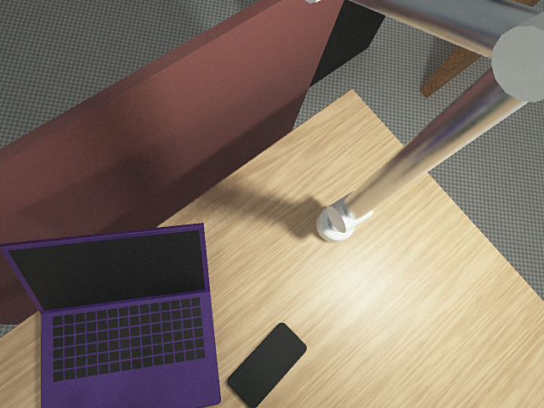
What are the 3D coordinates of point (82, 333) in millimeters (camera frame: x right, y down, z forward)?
(-343, 235, 765)

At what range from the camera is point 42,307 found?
0.75m

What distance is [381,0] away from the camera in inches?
16.61

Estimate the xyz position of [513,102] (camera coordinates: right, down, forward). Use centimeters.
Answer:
(20.6, -8.6, 35.7)

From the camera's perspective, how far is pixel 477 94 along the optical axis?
0.38m

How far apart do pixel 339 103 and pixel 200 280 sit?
1.708 feet

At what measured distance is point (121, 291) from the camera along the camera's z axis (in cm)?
76.3

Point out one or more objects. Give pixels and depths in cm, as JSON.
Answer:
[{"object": "laptop", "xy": [122, 318], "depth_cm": 78.1}, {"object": "phone", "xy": [267, 365], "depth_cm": 79.6}]

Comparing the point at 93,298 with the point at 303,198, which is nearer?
the point at 93,298

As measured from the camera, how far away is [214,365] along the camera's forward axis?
78.0 cm

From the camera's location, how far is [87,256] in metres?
0.68

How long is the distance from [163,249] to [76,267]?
0.475 feet

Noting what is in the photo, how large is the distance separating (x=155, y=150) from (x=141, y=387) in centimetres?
44.4

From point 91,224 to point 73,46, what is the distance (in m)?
1.04

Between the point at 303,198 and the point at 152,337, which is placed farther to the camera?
the point at 303,198

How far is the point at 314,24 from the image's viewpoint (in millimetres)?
862

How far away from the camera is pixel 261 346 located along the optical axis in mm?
804

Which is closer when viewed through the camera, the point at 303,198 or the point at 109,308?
the point at 109,308
